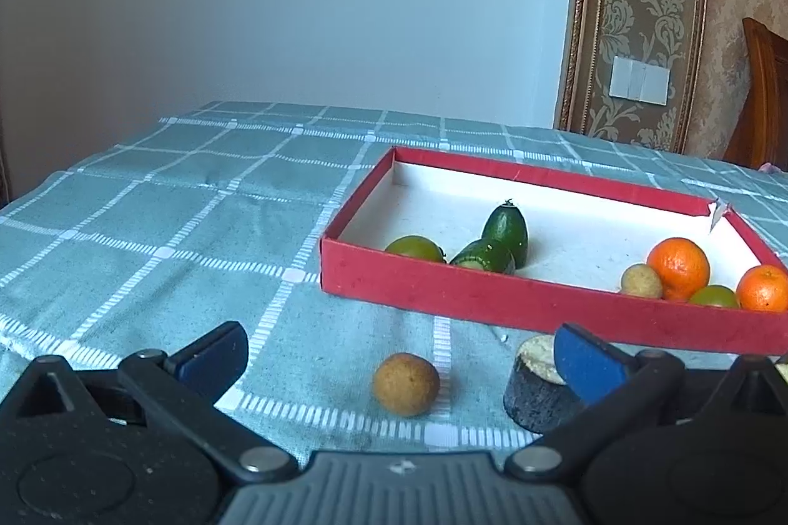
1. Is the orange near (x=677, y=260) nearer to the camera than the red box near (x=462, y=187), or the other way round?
That would be the orange.
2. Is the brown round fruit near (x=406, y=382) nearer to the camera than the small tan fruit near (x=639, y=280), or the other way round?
That would be the brown round fruit.
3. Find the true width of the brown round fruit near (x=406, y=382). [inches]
I'd say 1.0in.
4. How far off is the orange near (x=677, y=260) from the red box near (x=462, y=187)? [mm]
Roughly 196mm in a straight line.
